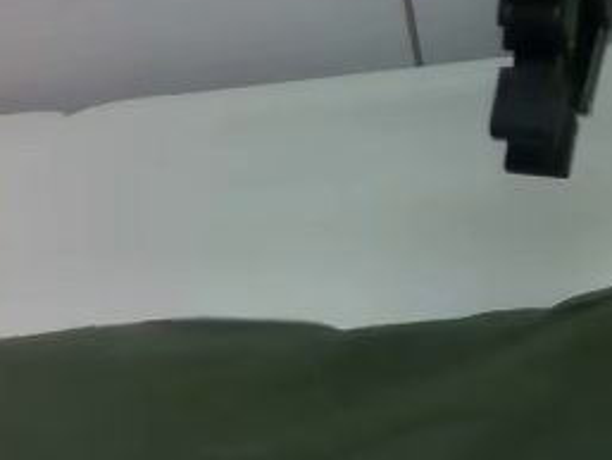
Prompt: Is pixel 308,156 in excess of 160 centimetres from the lens? (yes/no)
Response: no

Prompt: How far is pixel 113,189 from where the picture was taken? Round it.
Response: 68 centimetres

Prompt: depth of pixel 463,77
Round it.
Response: 75 centimetres

Prompt: Pixel 491,17 vs pixel 29,230: how much deeper into the scene is the first? Round it.
Response: 13 centimetres

Prompt: What's the distance to pixel 201,272 from the camera position? Round it.
Response: 55 centimetres

Prompt: What's the camera's distance to pixel 403,303? Round it.
Response: 48 centimetres

Prompt: distance from pixel 403,303 to pixel 463,77? Round it.
Response: 29 centimetres

